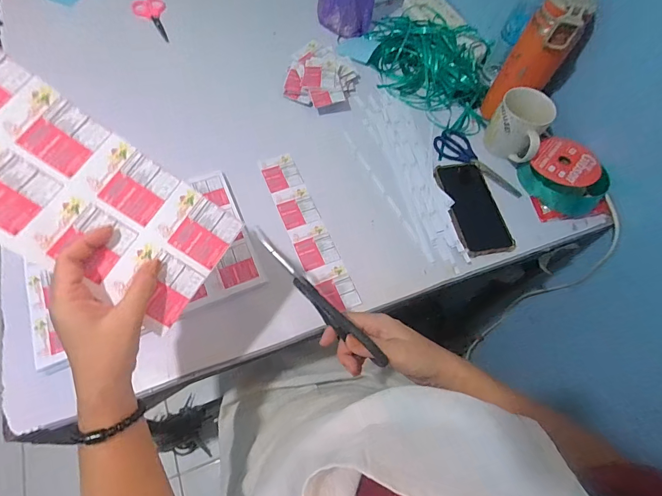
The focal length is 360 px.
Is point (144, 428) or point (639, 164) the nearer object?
point (144, 428)

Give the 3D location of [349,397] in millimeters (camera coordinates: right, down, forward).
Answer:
(20, 181, 441)

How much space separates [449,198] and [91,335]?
511 millimetres

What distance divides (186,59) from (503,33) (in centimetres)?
61.7

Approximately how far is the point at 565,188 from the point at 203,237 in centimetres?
55.0

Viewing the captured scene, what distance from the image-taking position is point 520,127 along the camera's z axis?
599 mm

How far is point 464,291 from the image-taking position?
968 mm

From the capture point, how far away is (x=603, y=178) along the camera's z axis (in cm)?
60.4

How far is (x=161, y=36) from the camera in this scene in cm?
74.0

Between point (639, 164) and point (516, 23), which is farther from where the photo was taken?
point (516, 23)

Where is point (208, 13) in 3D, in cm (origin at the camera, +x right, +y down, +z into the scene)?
(-27.2, -51.4, 79.2)

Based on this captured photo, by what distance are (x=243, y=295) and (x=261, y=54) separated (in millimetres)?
535

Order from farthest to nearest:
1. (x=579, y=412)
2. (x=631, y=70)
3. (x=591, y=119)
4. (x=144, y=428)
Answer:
(x=579, y=412), (x=591, y=119), (x=631, y=70), (x=144, y=428)

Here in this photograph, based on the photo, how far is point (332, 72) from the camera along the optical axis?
26.63 inches

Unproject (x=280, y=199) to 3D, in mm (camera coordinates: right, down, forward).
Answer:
(-83, -78, 584)

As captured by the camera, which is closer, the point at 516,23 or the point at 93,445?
the point at 93,445

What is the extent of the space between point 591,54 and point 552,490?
609 mm

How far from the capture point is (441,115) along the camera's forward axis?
703mm

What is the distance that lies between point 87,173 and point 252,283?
244 mm

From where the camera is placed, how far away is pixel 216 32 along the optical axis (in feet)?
2.517

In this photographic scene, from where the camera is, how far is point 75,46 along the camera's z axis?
69.0 centimetres

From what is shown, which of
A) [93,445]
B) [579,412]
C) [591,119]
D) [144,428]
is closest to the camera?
[93,445]

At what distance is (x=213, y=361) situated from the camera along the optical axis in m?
0.476
